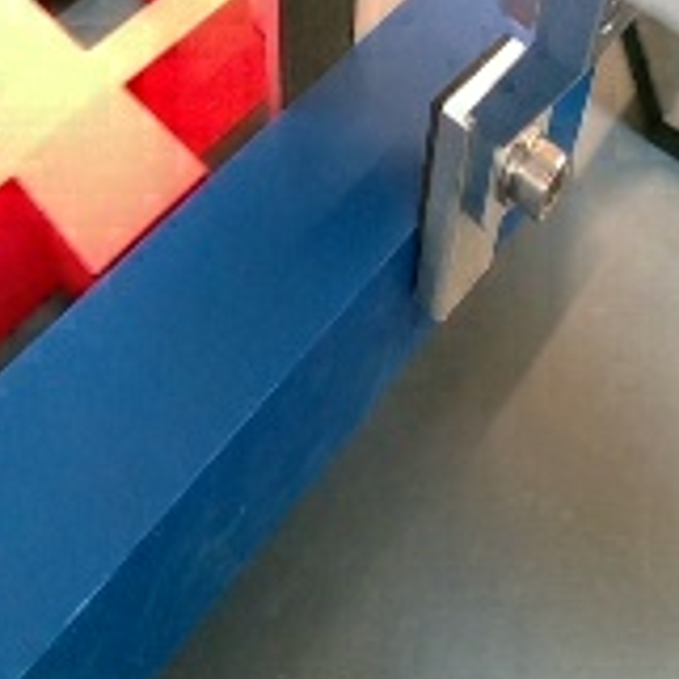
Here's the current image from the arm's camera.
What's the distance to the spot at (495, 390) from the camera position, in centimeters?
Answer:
Close to 15.3 cm.
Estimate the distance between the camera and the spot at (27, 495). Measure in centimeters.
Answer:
Estimated at 11.0 cm.
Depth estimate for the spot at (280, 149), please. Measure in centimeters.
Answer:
Around 14.7 cm.
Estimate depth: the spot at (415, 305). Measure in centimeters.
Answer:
That's 15.3 cm.
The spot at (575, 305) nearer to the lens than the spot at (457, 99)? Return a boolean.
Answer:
False
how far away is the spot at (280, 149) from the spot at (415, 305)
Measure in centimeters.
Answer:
Looks like 4.0 cm.
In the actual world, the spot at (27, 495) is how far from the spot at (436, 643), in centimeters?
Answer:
~7.8 cm
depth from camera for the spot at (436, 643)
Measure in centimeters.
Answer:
It's about 12.8 cm away.
